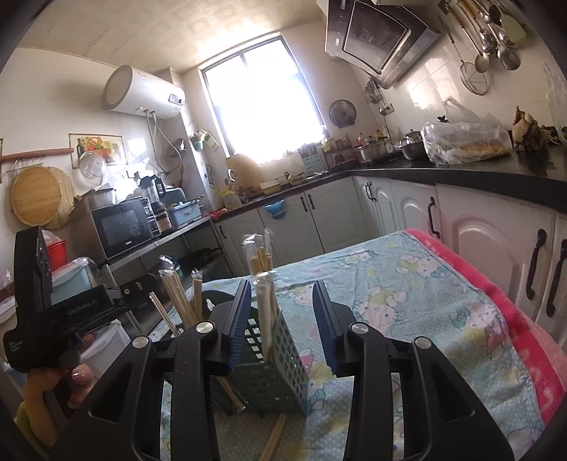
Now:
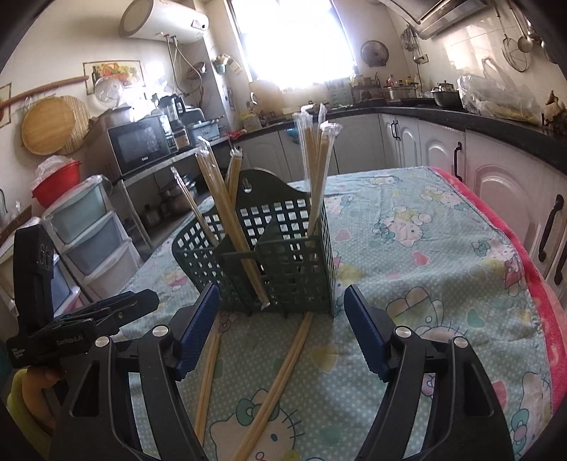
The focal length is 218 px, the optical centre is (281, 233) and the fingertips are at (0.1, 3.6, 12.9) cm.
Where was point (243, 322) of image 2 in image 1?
[224, 421]
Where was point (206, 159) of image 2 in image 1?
[170, 279]
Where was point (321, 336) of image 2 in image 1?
[294, 433]
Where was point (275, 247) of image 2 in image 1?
[238, 369]
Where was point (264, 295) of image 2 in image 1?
[238, 401]
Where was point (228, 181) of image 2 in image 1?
[192, 300]
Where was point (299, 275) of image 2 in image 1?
[266, 388]
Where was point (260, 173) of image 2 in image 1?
[220, 294]
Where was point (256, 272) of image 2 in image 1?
[227, 385]
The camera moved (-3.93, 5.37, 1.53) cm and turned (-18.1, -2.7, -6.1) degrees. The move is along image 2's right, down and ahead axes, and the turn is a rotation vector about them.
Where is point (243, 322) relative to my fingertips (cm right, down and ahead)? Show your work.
Same point in image 1: (224, 421)
Lens distortion: too large to triangulate
Depth by eye: about 25.5 cm
Right of the camera: about -4.9 cm
Down from the camera: about 11.2 cm
From the fingertips = (right, down, depth) - fingertips = (-4.9, 11.2, 25.5) - (0.1, 3.6, 12.9) = (-5.0, 7.6, 12.6) cm
Would closing now pinch that exact spot? no
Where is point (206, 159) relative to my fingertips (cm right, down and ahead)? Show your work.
Same point in image 1: (170, 279)
Lens distortion: too large to triangulate
Depth by eye: about 24.1 cm
Right of the camera: about -9.1 cm
Down from the camera: about -8.9 cm
From the fingertips = (right, down, depth) - fingertips = (-9.1, -8.9, 24.1) - (0.1, 3.6, 12.9) = (-9.2, -12.5, 11.2) cm
Would closing now pinch that exact spot? no
